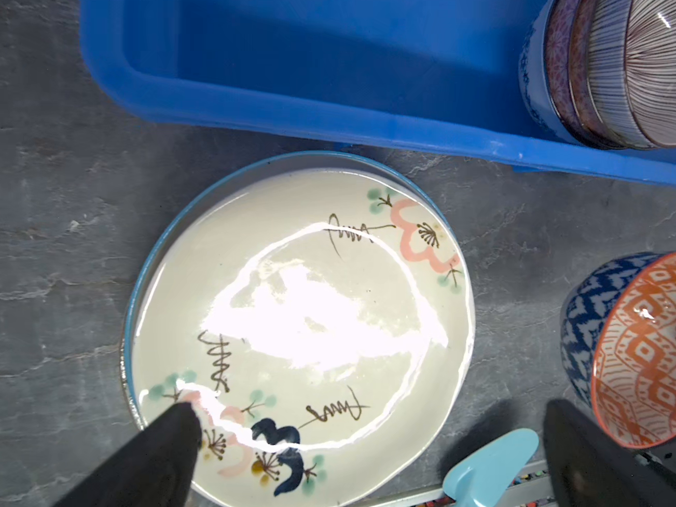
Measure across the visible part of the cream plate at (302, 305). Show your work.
Actual size ≈ 20.0 cm
Edge pixels: (205, 208), (400, 468)
Size in pixels = √((400 - 205)² + (468 - 208)²) = 325 px
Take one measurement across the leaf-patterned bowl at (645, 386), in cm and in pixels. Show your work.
Actual size ≈ 11.9 cm
Edge pixels: (644, 252), (652, 445)
Size in pixels = √((652 - 644)² + (445 - 252)²) = 193 px
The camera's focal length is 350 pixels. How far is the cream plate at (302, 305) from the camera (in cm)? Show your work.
Distance from the camera = focal length × actual size / size in pixels = 350 × 20.0 / 325 = 21.5 cm
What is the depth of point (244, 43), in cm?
20.7
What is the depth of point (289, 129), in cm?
13.4
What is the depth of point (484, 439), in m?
0.318
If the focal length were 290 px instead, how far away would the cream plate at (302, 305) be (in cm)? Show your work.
Distance from the camera = focal length × actual size / size in pixels = 290 × 20.0 / 325 = 17.8 cm
